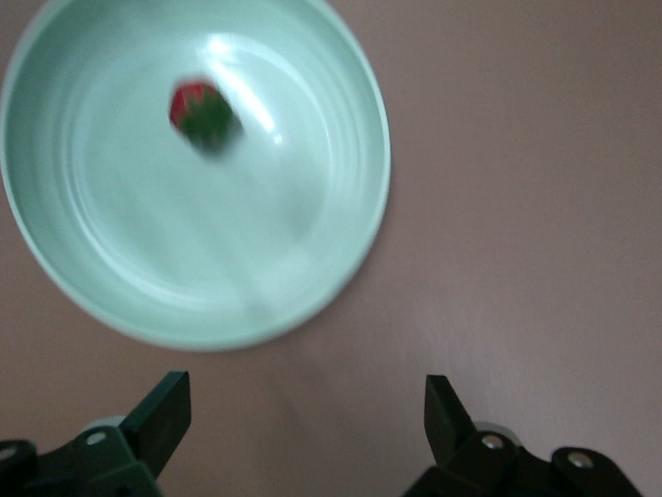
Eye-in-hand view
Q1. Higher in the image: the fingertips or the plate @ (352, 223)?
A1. The plate @ (352, 223) is higher in the image.

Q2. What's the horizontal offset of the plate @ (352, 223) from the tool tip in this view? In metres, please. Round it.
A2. Estimate: 0.02 metres to the right.

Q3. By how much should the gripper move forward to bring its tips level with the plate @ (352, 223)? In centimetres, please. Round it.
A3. That'd be 6 centimetres.

